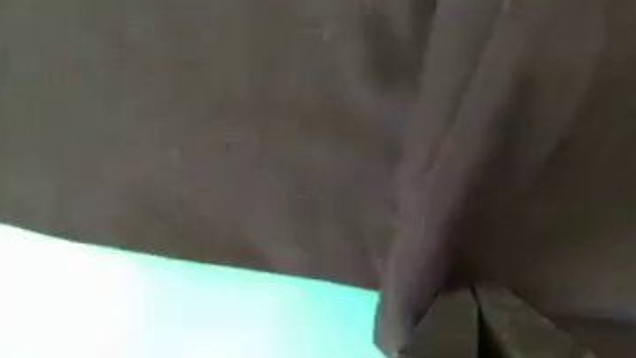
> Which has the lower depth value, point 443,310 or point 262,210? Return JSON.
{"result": "point 443,310"}
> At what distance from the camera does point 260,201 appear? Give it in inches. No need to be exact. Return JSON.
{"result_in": 6}
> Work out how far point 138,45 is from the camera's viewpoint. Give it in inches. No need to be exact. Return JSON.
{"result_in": 6}
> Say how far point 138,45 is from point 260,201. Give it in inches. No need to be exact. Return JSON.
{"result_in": 2}
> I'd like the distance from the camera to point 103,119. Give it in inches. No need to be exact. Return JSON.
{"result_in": 6}
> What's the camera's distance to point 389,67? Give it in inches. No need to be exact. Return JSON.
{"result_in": 5}
